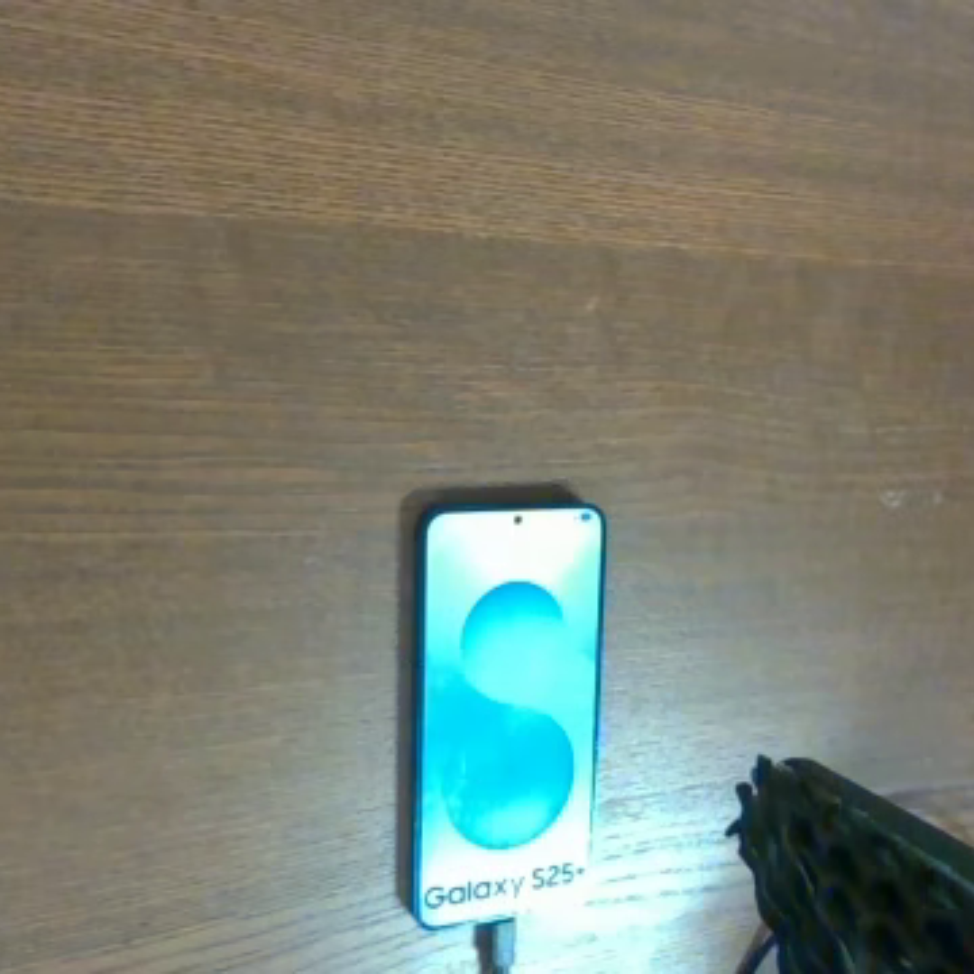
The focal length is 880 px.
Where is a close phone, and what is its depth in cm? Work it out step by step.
Location: (509, 558)
Opposite edges: (505, 917), (512, 508)
Apparent span = sqrt((512 - 505)^2 + (917 - 508)^2) = 409 px
True span: about 15.7 cm
Depth = focal length * true span / apparent span = 880 * 15.7 / 409 = 33.8 cm
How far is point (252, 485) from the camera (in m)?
0.297
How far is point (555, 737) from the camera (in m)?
0.333
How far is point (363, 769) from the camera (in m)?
0.319
